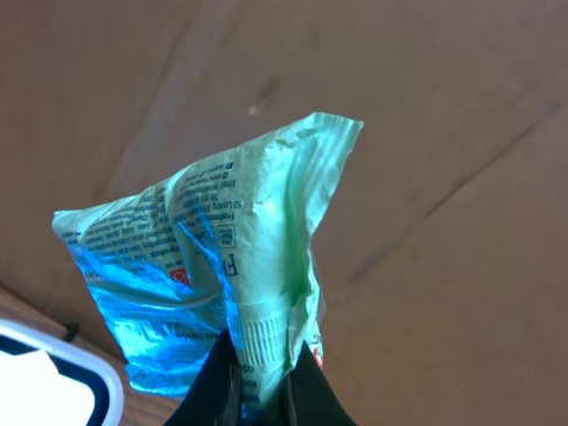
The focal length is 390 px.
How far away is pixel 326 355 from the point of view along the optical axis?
259mm

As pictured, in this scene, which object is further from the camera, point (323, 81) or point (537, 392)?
point (537, 392)

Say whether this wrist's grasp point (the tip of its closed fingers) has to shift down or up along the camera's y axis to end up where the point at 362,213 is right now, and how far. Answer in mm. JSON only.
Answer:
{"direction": "up", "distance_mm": 34}

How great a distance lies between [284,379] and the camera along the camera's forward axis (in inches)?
2.78

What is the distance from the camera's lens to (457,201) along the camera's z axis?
0.19 m

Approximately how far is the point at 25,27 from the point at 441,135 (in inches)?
8.41

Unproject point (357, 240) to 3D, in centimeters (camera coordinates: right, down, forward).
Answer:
(4.0, 1.5, 21.1)

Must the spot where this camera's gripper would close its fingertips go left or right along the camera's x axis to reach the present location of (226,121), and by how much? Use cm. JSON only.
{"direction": "left", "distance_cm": 2.5}

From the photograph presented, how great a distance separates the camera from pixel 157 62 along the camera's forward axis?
0.605 feet

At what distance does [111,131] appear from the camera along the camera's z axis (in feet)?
0.68

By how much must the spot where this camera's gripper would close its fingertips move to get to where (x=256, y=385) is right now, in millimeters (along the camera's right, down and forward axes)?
(-1, 0, -18)

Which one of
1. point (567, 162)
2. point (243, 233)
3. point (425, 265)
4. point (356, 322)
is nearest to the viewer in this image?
point (243, 233)

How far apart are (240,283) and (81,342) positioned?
0.835ft

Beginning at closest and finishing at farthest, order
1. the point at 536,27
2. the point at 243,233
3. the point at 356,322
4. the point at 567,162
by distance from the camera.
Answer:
the point at 243,233
the point at 536,27
the point at 567,162
the point at 356,322

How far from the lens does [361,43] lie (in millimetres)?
164

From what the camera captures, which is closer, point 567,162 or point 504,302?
point 567,162

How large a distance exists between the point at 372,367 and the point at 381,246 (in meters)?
0.10

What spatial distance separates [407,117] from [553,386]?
0.629 feet

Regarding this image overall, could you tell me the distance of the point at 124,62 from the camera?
188 millimetres

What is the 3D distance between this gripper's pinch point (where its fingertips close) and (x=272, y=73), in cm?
12.8

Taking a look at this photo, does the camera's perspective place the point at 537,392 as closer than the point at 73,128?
No

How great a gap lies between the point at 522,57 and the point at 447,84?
2.8 centimetres

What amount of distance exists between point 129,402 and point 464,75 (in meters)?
0.28

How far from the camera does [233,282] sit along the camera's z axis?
77mm

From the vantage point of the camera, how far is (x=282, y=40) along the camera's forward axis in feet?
0.56

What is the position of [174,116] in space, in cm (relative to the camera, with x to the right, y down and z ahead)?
(-5.7, -5.0, 19.6)

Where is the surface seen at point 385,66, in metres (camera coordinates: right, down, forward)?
(0.043, -0.063, 0.167)
